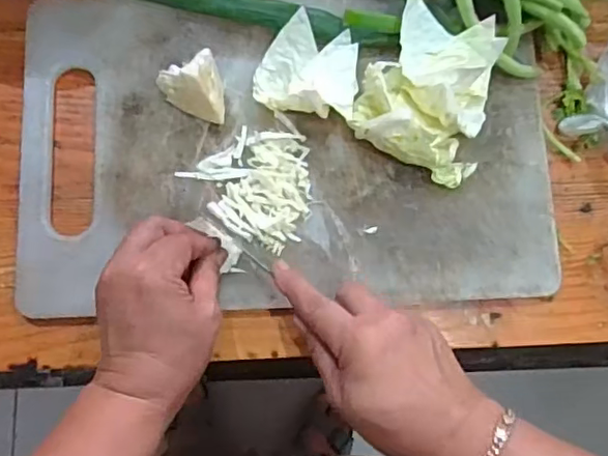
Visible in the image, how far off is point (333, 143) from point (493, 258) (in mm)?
148

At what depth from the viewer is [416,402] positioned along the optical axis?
1.119ft

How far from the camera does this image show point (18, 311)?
0.431 meters

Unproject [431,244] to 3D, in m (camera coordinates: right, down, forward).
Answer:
(0.095, 0.012, 0.450)

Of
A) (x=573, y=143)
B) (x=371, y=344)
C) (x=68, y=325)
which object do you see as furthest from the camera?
(x=573, y=143)

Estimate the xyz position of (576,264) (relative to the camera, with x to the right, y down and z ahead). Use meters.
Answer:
(0.209, 0.028, 0.463)

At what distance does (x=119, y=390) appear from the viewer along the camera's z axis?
13.70 inches

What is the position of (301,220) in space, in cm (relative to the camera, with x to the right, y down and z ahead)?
(-0.2, -0.6, 44.8)

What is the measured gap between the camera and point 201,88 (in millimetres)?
427

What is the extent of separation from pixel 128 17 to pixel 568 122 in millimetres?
355

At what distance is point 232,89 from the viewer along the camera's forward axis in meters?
0.465

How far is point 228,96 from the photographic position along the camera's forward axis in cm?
46.4

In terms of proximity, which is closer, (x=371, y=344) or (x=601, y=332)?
(x=371, y=344)

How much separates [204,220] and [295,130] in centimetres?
9.8

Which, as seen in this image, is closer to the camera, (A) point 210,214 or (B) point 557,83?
(A) point 210,214

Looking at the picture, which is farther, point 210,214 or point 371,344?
point 210,214

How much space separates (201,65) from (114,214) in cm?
12.6

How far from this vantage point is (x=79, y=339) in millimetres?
434

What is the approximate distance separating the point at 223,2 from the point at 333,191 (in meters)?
0.165

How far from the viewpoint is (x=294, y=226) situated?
44.2 cm

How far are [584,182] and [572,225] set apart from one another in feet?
0.123

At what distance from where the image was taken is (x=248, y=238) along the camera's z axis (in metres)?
0.443

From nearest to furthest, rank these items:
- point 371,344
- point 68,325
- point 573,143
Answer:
point 371,344 < point 68,325 < point 573,143
